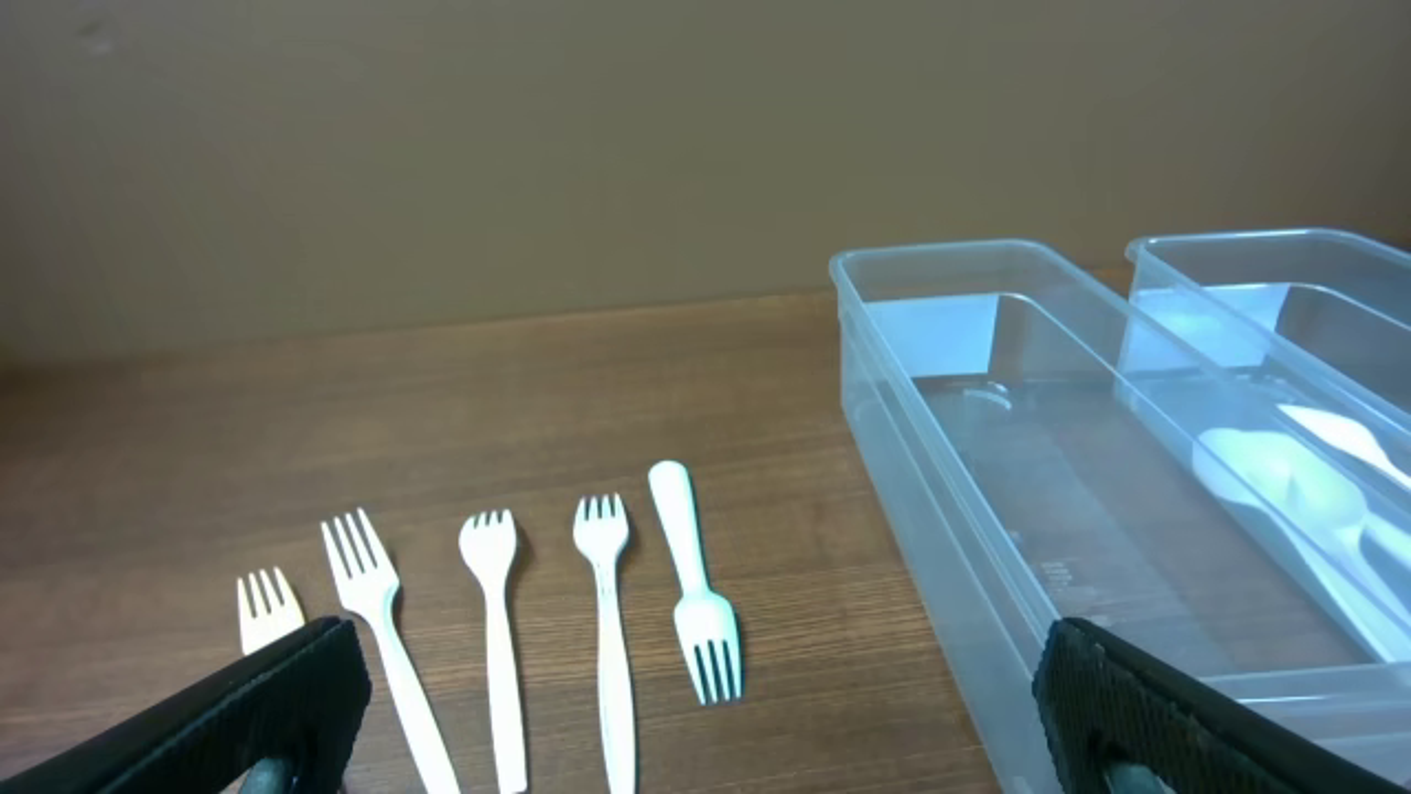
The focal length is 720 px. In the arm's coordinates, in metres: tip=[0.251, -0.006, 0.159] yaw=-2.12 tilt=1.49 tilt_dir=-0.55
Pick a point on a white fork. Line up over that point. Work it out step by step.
White fork: pixel (364, 574)
Going straight down, the gripper lands: below the image
Gap right in the image ≈ -0.179 m
Gap up in the image ≈ 0.197 m
Image right, in the arm's axes = (cos(yaw), sin(yaw)) = (cos(-2.12), sin(-2.12)) = (-0.522, -0.853)
Image up, in the arm's axes = (-sin(yaw), cos(yaw)) = (0.853, -0.522)
Move = gap right × image right + gap up × image up = -0.179 × (-0.522, -0.853) + 0.197 × (0.853, -0.522) = (0.261, 0.050) m
Goal = tip + move = (0.251, -0.006) + (0.261, 0.050) = (0.512, 0.044) m
Length of the move = √(0.261² + 0.050²) = 0.266 m
Lined up to begin with (within 0.02 m)? 0.266 ≥ 0.02, so no
